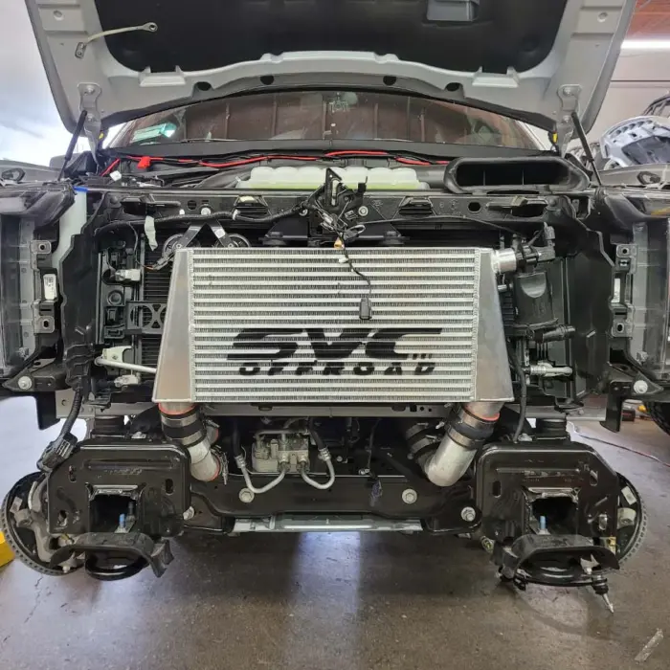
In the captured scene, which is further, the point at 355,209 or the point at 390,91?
the point at 390,91

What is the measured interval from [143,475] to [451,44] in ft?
7.47

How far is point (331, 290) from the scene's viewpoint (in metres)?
1.55

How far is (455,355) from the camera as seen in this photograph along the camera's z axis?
5.15 feet

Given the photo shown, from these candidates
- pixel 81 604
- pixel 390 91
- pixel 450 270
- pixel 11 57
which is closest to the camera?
pixel 450 270

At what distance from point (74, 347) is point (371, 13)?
6.26 ft

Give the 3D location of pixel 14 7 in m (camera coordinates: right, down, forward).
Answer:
(-3.16, -3.23, 5.09)

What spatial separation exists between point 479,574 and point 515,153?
2.00 meters

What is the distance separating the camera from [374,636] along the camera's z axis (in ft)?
6.53

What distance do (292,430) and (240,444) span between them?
0.25m

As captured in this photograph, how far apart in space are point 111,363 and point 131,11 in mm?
1609

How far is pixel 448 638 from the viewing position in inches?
77.9

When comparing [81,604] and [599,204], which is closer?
[599,204]

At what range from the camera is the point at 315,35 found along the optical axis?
2.42m

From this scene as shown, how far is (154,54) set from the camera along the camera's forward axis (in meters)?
2.43

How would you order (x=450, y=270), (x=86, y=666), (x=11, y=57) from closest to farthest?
(x=450, y=270)
(x=86, y=666)
(x=11, y=57)

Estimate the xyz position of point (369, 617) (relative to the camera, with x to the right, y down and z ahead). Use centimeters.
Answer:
(14, 115, 209)

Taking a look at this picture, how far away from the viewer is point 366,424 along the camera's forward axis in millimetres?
2092

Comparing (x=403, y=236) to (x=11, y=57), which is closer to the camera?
(x=403, y=236)

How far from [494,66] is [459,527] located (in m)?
2.13

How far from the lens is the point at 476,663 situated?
6.12ft

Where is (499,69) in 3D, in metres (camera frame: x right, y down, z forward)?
(0.80, -1.30, 2.52)

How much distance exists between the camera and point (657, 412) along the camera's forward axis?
10.2ft
